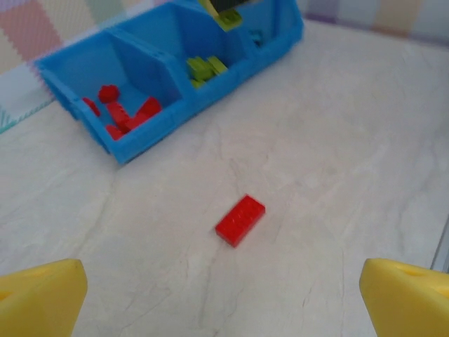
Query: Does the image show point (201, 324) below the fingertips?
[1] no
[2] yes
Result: [2] yes
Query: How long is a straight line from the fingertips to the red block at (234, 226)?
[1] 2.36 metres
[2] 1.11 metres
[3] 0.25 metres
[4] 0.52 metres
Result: [3] 0.25 metres
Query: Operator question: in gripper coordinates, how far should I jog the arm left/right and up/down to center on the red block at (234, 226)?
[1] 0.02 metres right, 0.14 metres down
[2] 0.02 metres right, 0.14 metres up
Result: [1] 0.02 metres right, 0.14 metres down
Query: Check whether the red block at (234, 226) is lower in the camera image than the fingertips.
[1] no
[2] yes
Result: [1] no
